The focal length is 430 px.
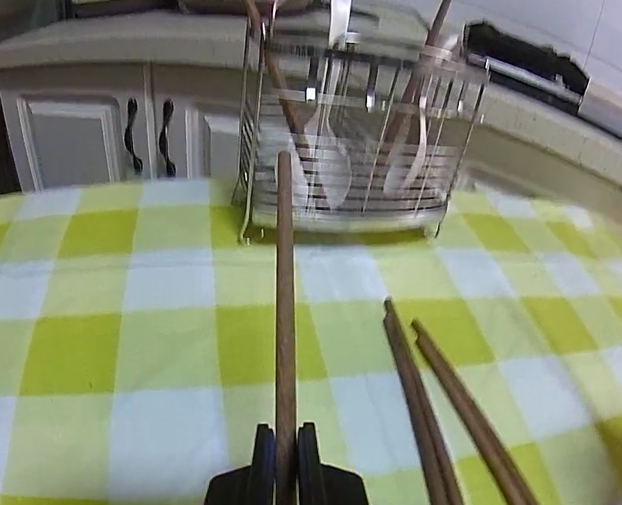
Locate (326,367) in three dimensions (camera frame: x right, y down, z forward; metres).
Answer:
(0.009, 0.062, 0.229)

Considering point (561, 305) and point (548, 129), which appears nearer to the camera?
point (561, 305)

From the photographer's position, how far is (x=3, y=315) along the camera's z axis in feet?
0.728

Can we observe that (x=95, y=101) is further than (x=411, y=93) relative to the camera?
Yes

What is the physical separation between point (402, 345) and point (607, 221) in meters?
0.434

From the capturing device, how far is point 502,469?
187 millimetres

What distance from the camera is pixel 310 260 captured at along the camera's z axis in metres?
0.299

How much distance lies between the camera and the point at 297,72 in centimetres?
23.0

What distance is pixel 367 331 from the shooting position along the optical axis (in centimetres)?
25.4

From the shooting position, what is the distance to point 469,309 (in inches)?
11.24

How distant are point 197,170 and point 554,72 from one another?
599 mm

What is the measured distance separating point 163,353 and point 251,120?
151 millimetres

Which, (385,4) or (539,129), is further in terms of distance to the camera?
(385,4)

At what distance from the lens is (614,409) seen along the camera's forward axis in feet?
0.759

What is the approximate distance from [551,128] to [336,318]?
36.8cm

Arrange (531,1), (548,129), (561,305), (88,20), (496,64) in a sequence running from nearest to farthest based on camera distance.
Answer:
(561,305), (548,129), (496,64), (88,20), (531,1)

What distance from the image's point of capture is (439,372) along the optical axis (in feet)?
0.770

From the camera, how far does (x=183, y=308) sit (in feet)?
0.813

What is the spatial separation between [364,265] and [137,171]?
0.513m

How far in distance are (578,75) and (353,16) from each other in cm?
50.8

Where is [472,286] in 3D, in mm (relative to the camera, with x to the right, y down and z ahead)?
(122, 22, 307)

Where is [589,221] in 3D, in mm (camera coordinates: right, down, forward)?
(347, -54, 458)

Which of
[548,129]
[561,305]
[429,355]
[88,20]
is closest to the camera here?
[429,355]
